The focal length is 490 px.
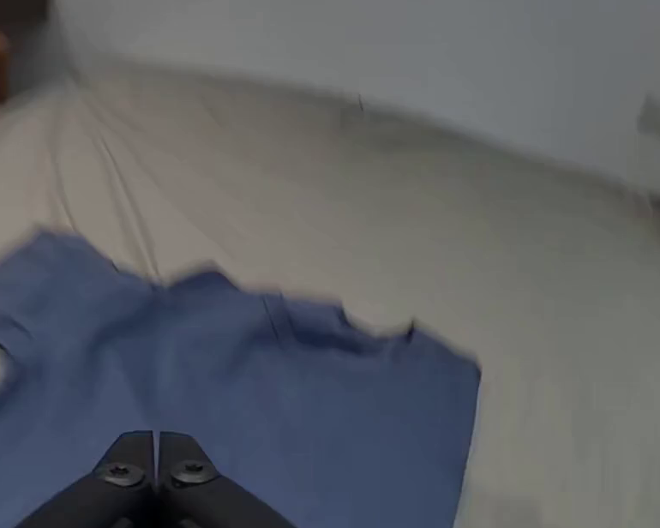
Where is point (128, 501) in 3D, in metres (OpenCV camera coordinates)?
(-0.033, 0.044, 0.077)

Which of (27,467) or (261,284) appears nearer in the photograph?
(27,467)

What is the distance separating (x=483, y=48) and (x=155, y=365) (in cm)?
127.5

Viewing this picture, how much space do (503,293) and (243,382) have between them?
0.429 metres

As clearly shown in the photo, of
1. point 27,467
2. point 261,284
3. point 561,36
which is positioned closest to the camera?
point 27,467

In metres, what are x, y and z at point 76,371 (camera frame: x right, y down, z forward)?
(-0.211, 0.098, 0.373)

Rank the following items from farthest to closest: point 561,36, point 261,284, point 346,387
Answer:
1. point 561,36
2. point 261,284
3. point 346,387

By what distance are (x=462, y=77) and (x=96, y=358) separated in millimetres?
1277

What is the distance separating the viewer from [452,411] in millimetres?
481

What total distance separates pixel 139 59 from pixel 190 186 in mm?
864

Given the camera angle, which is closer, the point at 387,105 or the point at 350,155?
the point at 350,155

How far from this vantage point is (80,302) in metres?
0.435

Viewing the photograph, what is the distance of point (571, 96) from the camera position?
1346 mm

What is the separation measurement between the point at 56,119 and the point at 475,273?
31.47 inches

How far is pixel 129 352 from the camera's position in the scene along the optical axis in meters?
0.410

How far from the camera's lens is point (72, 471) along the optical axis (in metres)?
0.306

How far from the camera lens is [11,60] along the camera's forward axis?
1.300 meters

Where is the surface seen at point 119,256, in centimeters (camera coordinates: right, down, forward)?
(-24.2, -0.7, 52.9)

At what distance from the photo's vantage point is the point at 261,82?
1.326 meters

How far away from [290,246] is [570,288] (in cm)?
47.9

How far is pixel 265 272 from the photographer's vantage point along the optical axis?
0.588 m

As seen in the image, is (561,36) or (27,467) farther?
(561,36)

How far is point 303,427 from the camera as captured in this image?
41.4 cm
